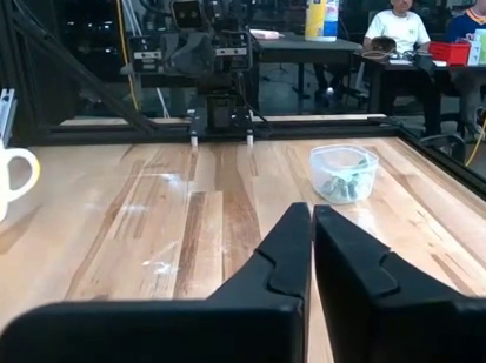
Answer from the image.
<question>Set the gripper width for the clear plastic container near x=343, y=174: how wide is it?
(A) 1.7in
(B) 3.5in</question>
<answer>(B)</answer>
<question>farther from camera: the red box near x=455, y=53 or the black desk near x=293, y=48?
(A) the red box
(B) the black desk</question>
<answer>(A)</answer>
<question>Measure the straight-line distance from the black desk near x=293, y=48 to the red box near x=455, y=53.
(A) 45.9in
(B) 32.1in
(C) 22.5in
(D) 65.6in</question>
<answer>(D)</answer>
